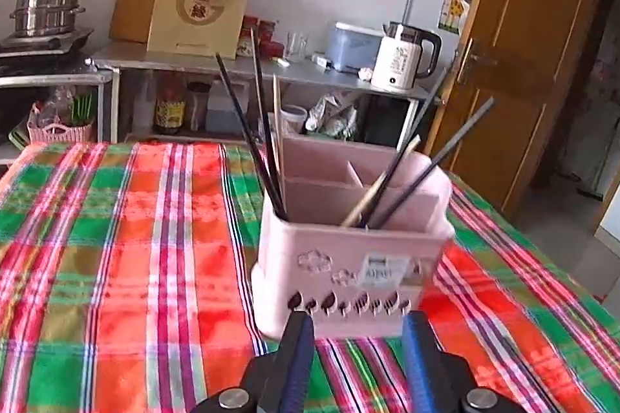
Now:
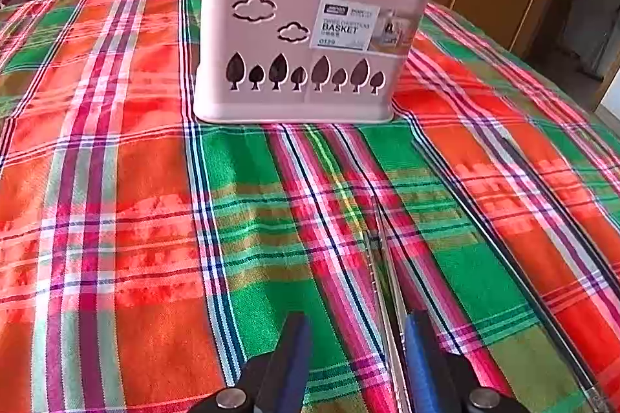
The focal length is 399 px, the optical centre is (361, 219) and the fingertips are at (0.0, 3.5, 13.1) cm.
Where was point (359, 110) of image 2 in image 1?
[389, 326]
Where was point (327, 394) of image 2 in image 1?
out of view
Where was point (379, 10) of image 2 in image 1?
[410, 259]
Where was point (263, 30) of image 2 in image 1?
[320, 276]
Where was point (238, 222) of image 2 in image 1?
out of view
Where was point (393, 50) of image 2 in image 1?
[419, 284]
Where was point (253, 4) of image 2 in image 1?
[313, 257]
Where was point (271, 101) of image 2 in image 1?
[320, 322]
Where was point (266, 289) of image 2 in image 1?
out of view
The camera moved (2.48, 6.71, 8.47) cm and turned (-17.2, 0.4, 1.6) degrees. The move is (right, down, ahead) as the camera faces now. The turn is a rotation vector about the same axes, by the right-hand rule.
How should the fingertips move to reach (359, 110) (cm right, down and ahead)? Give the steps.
Same point in image 1: (389, 326)
Lens distortion: too large to triangulate
Depth by eye ≈ 27.9 cm
Right of the camera ≈ -0.1 cm
Down from the camera ≈ -7.9 cm
From the fingertips = (right, down, depth) − fingertips = (-0.1, -7.9, 27.9) − (0.0, 3.5, 13.1) = (-0.1, -11.4, 14.8) cm
Between the fingers? no
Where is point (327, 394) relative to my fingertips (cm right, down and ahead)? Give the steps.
Same point in image 1: out of view, so can't triangulate
Depth by eye ≈ 14.6 cm
Right of the camera ≈ -1.3 cm
Down from the camera ≈ 6.9 cm
From the fingertips = (right, down, depth) − fingertips = (-1.3, 6.9, 14.6) − (0.0, 3.5, 13.1) = (-1.3, 3.4, 1.5) cm
Between the fingers? no
